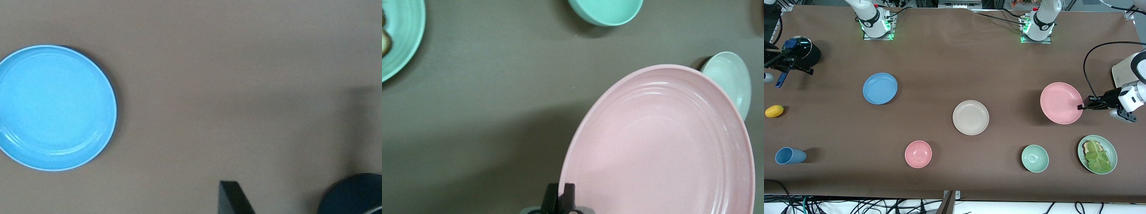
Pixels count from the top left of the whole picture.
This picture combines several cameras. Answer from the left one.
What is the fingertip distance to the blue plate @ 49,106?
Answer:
About 43.2cm straight-line.
